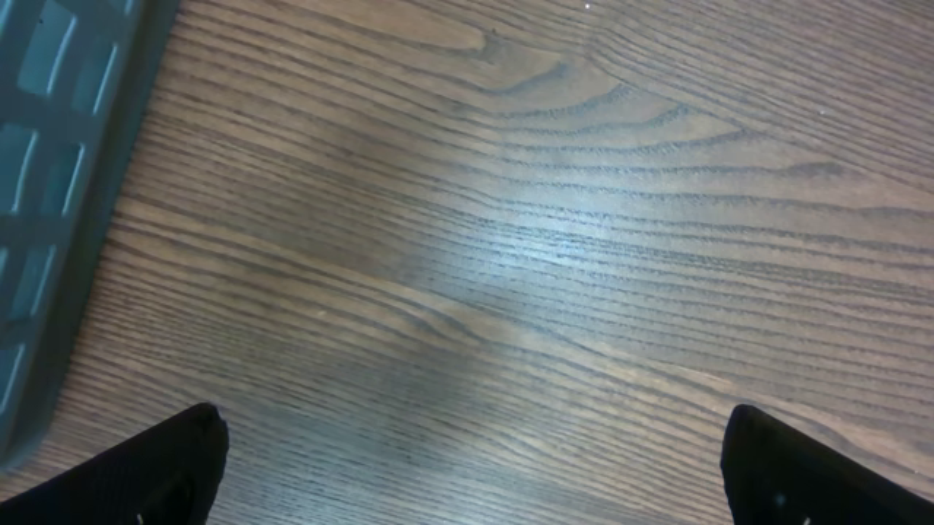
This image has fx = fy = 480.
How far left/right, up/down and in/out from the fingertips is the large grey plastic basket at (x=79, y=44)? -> 12.0 centimetres to the left, 6.9 centimetres up, 8.9 centimetres forward
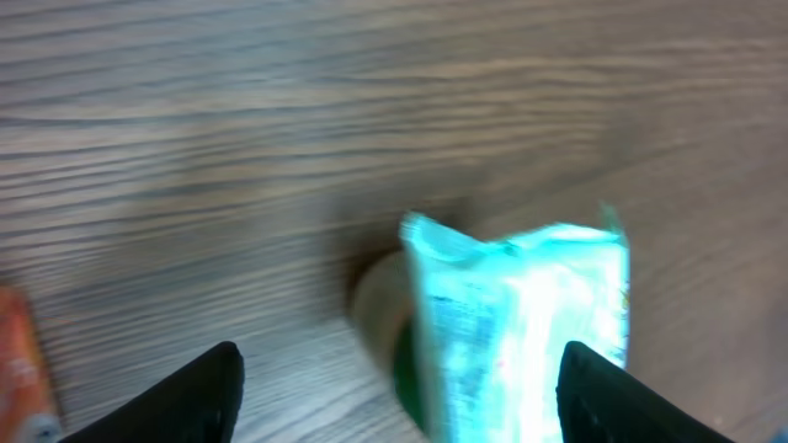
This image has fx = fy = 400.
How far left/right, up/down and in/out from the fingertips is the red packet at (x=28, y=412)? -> 14.2 centimetres to the left, 6.2 centimetres down, 3.5 centimetres forward
